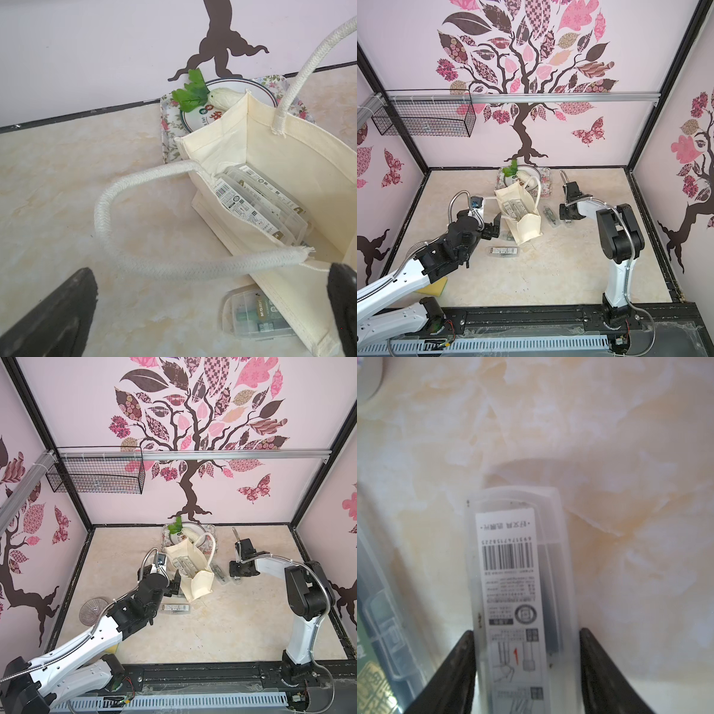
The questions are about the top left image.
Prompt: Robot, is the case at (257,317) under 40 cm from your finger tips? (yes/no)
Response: yes

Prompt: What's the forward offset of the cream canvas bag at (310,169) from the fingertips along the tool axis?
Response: That'd be 19.8 cm.

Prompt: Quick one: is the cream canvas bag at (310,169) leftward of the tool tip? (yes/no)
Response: no

